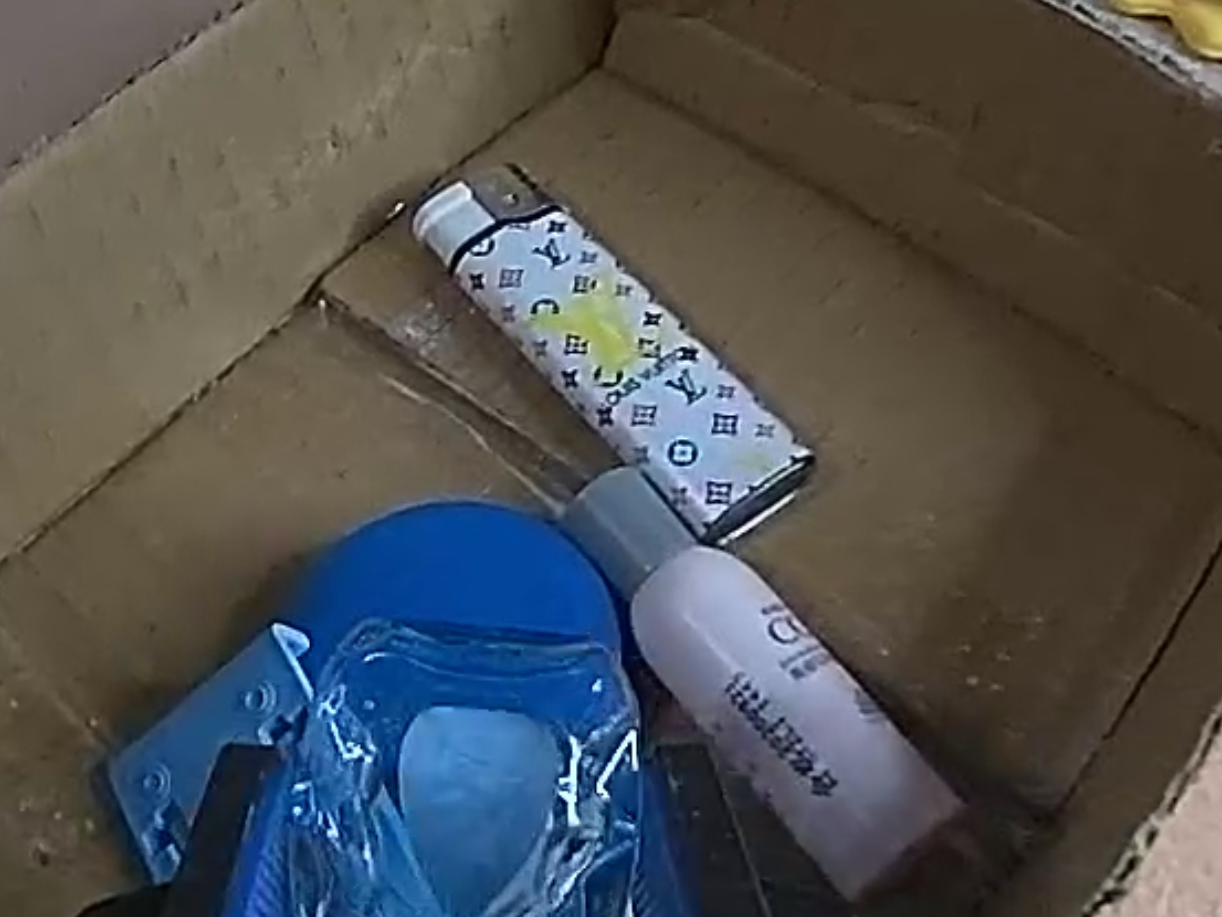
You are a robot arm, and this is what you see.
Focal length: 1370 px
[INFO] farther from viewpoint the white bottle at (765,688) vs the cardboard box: cardboard box
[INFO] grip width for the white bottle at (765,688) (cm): 2.0
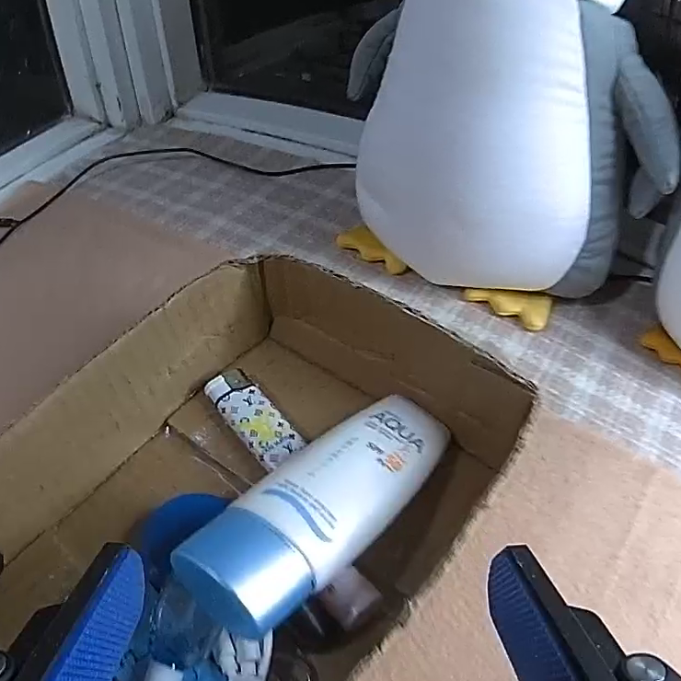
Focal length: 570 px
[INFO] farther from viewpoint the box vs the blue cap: box
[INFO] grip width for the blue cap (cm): 4.2
